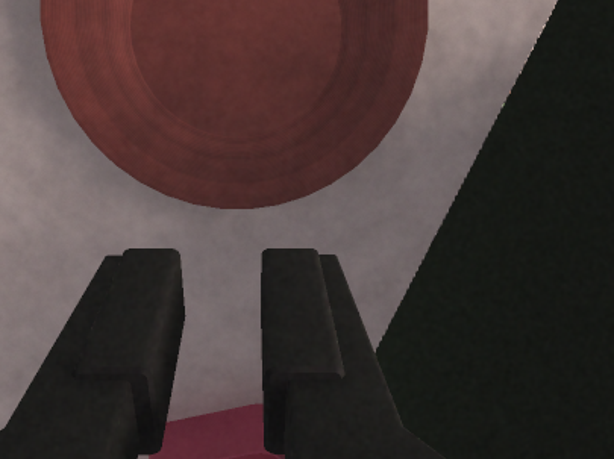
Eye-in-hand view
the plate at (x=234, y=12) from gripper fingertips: 28.4 centimetres
